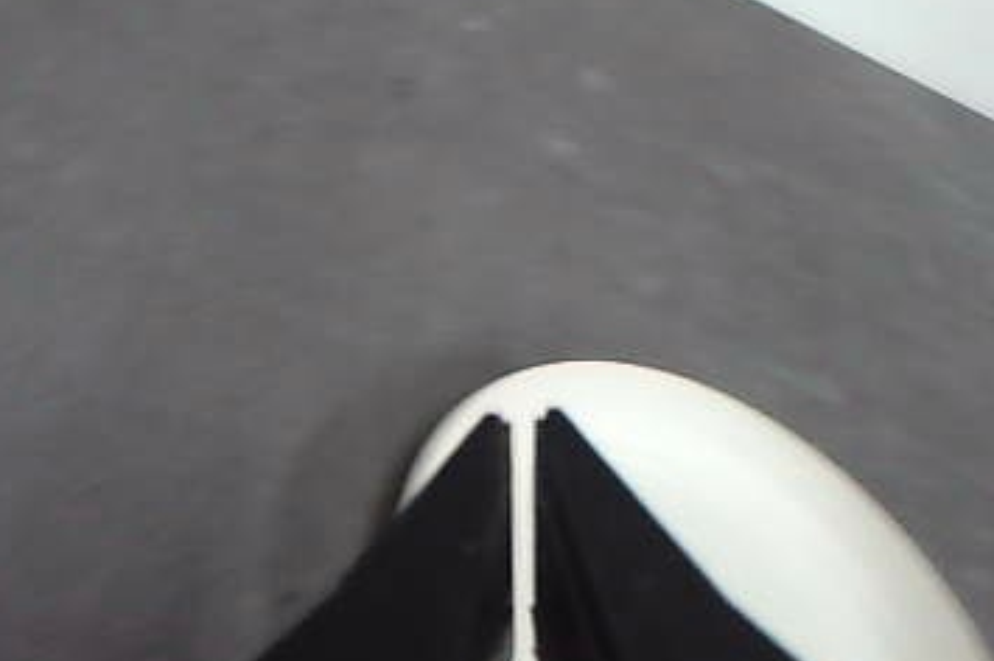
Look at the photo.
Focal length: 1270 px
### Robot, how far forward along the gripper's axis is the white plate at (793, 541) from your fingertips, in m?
Approximately 0.241 m

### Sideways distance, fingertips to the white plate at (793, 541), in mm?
87 mm right

